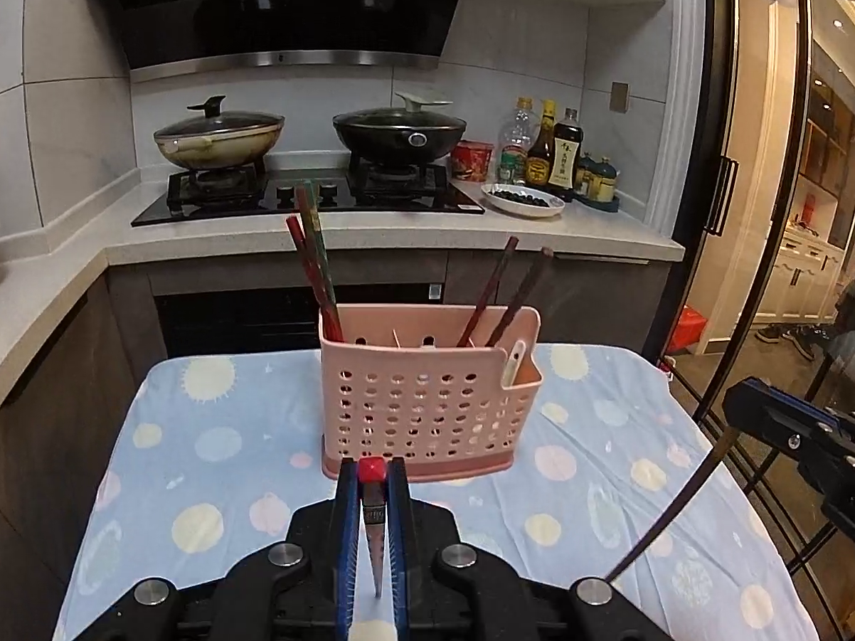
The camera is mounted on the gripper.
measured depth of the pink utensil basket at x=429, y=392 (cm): 33
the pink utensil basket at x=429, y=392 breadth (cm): 18
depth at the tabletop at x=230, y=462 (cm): 39
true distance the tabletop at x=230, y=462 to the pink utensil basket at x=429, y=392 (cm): 20
